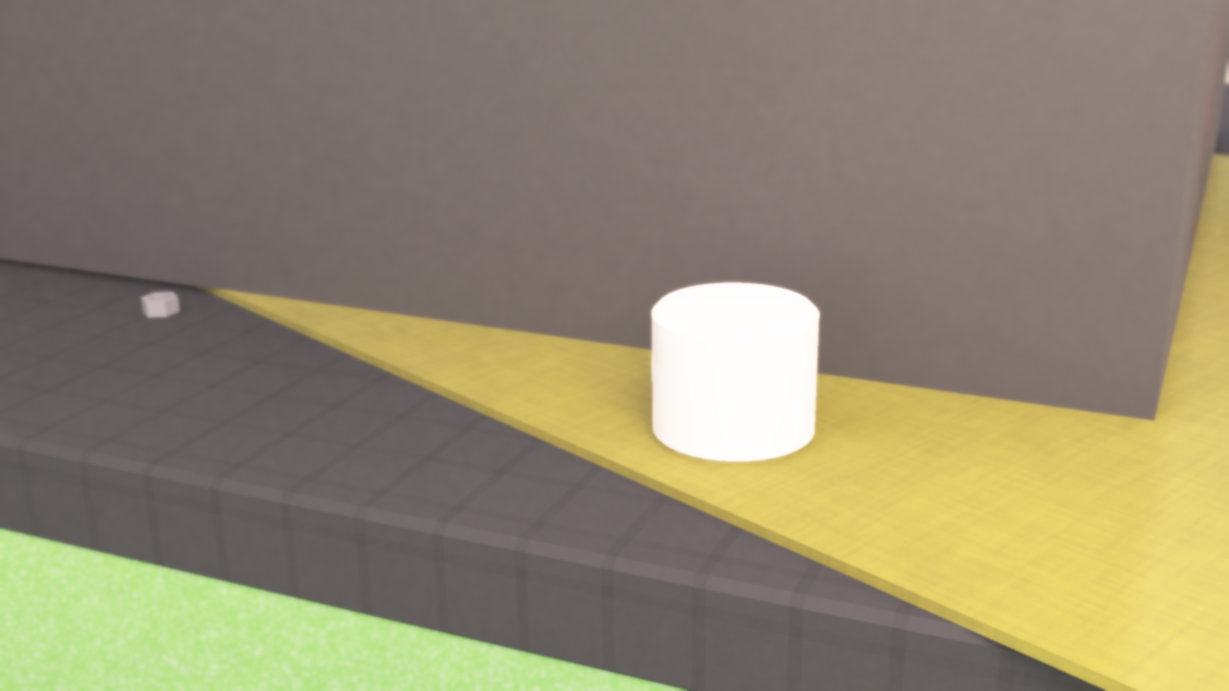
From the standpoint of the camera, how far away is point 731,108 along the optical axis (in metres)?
0.346

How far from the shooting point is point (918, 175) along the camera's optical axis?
332mm

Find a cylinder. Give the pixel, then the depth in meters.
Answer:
[734, 372], 0.299 meters

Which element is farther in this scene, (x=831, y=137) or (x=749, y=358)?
(x=831, y=137)

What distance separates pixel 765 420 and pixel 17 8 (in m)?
0.290

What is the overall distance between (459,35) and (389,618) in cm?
16.2

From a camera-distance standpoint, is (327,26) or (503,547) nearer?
(503,547)

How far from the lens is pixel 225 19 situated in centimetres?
40.4

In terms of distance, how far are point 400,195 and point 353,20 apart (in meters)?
0.051

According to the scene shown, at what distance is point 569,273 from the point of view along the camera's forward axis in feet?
1.252

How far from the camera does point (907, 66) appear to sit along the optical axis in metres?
0.324

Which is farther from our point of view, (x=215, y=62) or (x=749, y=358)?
(x=215, y=62)

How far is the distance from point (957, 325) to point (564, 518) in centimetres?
11.6

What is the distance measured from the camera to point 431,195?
0.393m

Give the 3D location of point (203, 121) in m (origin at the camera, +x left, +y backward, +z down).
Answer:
(0.127, -0.420, -0.069)

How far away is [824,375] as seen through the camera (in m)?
0.358

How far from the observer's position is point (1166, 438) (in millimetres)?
317

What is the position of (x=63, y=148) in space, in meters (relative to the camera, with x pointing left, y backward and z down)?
(0.181, -0.448, -0.065)
